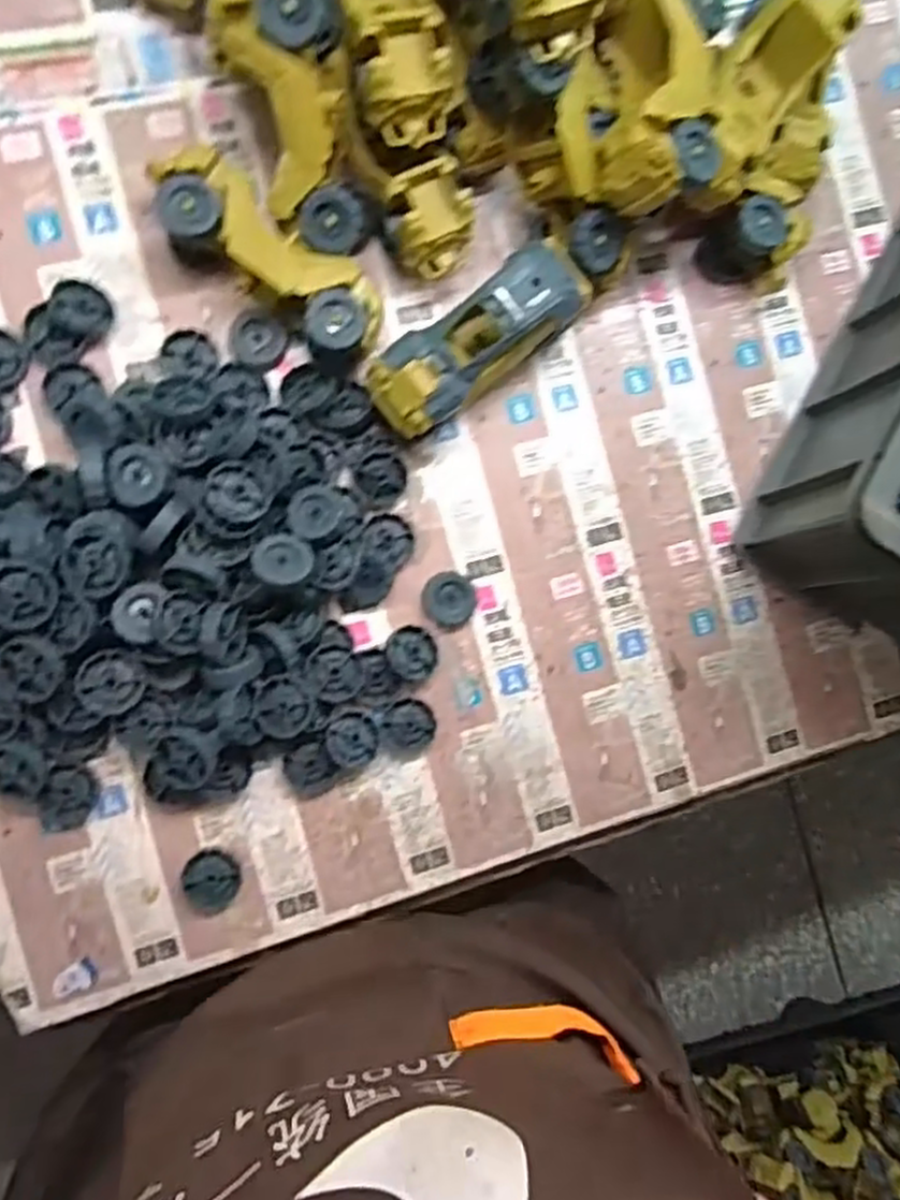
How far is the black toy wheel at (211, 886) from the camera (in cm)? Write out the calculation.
Edge pixels: (211, 848), (211, 916)
Real size ≈ 4.5 cm
Size in pixels = 916 - 848 = 68 px
Focal length ≈ 810 px
Distance = focal length × real size / size in pixels = 810 × 4.5 / 68 = 53.6 cm
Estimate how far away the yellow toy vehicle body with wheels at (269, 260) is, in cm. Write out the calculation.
Edge pixels: (148, 165), (375, 346)
Real size ≈ 19.0 cm
Size in pixels = √((375 - 148)² + (346 - 165)²) = 290 px
Distance = focal length × real size / size in pixels = 810 × 19.0 / 290 = 53.1 cm
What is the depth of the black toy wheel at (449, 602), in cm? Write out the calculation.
Edge pixels: (449, 571), (449, 632)
Real size ≈ 4.3 cm
Size in pixels = 632 - 571 = 61 px
Distance = focal length × real size / size in pixels = 810 × 4.3 / 61 = 57.1 cm
